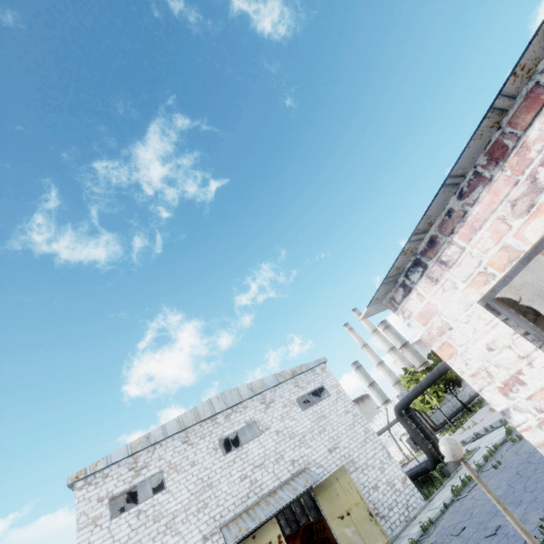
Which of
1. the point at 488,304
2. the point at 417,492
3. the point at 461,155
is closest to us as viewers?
the point at 461,155

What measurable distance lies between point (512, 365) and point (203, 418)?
20.0m

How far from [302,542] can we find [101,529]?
1923 cm

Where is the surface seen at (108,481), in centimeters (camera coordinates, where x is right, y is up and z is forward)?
(-939, -1202, 1561)

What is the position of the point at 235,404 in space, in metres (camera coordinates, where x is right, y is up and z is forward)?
(-2.65, -9.68, 19.92)

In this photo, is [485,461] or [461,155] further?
[485,461]

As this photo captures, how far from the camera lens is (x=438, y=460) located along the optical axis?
68.5ft

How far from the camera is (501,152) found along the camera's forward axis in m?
2.12

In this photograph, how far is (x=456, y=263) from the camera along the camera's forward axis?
2.57m

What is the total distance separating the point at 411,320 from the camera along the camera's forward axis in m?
3.09

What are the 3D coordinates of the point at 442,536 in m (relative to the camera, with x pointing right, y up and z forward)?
(7.29, -11.33, 11.64)

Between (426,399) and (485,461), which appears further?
(426,399)

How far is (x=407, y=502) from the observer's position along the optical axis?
57.7ft

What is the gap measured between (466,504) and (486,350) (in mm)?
16895

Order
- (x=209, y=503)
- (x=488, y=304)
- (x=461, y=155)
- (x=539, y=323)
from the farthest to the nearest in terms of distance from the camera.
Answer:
(x=209, y=503), (x=539, y=323), (x=488, y=304), (x=461, y=155)

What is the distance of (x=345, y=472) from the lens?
53.9ft

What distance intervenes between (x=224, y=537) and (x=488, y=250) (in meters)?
18.8

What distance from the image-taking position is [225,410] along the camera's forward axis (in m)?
19.7

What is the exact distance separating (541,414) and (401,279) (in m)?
1.57

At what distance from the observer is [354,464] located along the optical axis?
61.2 feet

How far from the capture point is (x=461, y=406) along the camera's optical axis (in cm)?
4669

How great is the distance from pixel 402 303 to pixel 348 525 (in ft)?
62.3

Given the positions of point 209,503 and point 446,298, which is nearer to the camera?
point 446,298
